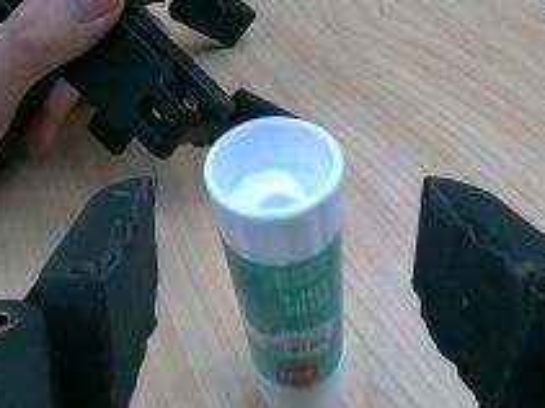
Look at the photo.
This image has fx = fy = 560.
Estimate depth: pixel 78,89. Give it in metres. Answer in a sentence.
The distance between the lens and pixel 78,89 is 0.186 m.
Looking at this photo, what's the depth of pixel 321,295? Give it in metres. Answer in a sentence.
The depth of pixel 321,295 is 0.118 m.
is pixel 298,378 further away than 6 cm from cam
yes
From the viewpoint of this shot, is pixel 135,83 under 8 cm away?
no
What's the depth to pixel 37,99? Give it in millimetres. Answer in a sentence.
The estimated depth of pixel 37,99 from the camera is 229 mm.
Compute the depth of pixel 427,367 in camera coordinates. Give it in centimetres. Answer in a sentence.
Pixel 427,367 appears at a camera distance of 17.4 cm.
